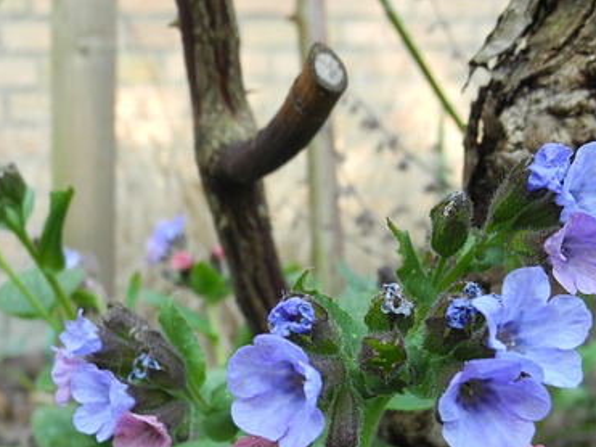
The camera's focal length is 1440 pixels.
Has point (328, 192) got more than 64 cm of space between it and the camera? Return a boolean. False
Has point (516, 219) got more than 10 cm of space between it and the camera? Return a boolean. True
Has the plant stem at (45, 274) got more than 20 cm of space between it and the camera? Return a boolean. True
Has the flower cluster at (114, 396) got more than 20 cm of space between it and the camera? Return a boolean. True
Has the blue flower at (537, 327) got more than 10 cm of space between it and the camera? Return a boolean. True
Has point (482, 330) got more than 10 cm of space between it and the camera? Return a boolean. True
